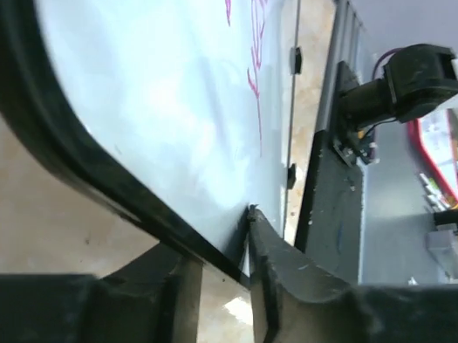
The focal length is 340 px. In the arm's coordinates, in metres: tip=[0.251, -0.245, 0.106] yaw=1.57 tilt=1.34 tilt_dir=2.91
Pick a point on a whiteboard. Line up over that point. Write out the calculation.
Whiteboard: at (168, 53)
Going straight down, the gripper lands at: (224, 218)
Error right in the picture ≈ -0.057 m
Error up in the picture ≈ 0.032 m
Picture right, in the arm's axes = (cos(yaw), sin(yaw)) = (cos(1.57), sin(1.57)) = (0.001, 1.000)
Picture up, in the arm's axes = (-sin(yaw), cos(yaw)) = (-1.000, 0.001)
Move = error right · picture right + error up · picture up = -0.057 · (0.001, 1.000) + 0.032 · (-1.000, 0.001) = (-0.032, -0.057) m
Goal = tip + move = (0.251, -0.245) + (-0.032, -0.057) = (0.219, -0.302) m
Length of the move = √((-0.032)² + (-0.057)²) = 0.065 m
Lined up before the move (within 0.02 m)? 0.065 ≥ 0.02, so no
